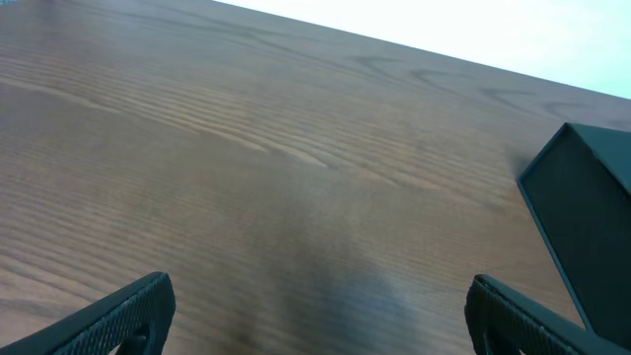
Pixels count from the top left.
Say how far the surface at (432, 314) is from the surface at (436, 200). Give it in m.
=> 0.115 m
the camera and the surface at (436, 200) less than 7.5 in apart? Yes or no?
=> no
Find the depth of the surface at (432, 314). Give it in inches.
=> 9.2 in
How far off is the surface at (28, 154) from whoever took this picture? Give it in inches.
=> 11.0 in
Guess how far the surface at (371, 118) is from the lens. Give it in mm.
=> 391 mm
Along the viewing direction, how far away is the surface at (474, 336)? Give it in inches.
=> 3.6 in
